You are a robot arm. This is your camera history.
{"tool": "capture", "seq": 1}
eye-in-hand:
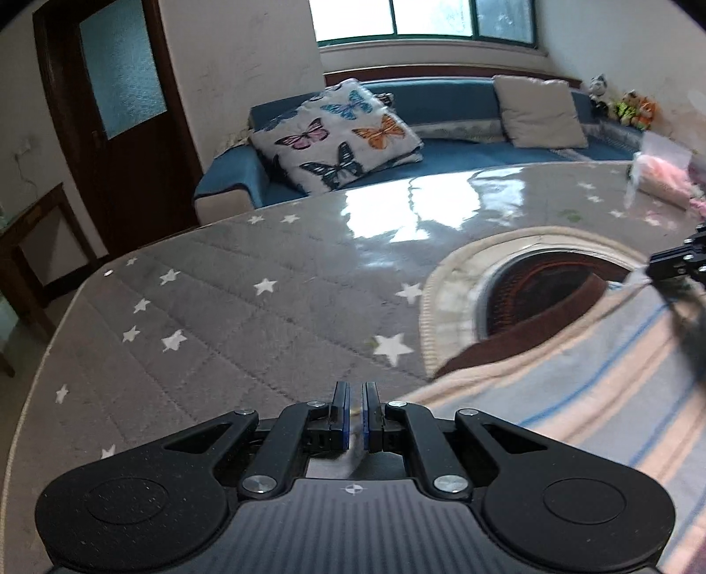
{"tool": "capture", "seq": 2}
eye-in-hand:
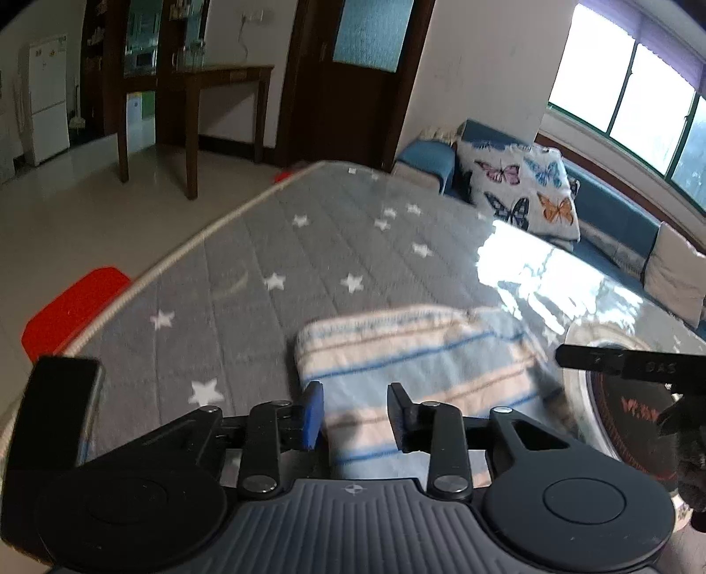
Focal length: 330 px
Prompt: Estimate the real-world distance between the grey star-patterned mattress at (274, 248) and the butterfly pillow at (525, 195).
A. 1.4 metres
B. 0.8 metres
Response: A

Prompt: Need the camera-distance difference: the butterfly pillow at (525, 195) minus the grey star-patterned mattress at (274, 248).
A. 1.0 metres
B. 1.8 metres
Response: A

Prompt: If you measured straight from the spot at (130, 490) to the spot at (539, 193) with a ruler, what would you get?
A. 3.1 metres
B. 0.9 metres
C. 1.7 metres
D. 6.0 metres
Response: C

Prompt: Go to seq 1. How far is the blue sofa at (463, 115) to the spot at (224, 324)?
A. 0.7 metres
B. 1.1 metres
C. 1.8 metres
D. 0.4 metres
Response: C

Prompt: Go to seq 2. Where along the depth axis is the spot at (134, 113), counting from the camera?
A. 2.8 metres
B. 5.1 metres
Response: A

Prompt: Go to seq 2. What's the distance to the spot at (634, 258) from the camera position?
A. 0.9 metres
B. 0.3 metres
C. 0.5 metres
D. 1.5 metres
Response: D

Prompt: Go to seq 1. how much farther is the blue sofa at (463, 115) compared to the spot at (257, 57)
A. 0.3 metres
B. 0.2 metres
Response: A

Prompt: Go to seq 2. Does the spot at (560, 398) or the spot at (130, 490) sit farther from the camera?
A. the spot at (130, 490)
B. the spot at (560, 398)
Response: B

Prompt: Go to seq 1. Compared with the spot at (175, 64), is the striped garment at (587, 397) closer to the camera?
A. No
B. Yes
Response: B

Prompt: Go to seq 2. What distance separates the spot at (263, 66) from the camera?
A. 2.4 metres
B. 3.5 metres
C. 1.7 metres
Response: C

